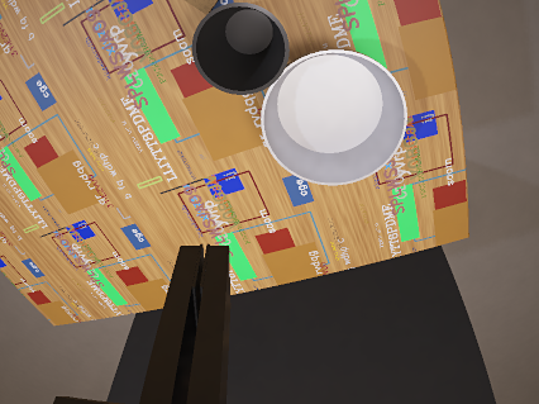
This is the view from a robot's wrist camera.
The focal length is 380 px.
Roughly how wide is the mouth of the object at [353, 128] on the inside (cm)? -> 12.0
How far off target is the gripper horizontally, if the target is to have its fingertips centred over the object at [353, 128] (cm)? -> 8.2
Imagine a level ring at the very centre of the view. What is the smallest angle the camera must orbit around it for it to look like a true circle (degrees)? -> 35
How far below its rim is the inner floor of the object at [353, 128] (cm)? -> 3.9
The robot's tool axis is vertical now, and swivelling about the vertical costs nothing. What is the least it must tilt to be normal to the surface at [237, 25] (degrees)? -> 0
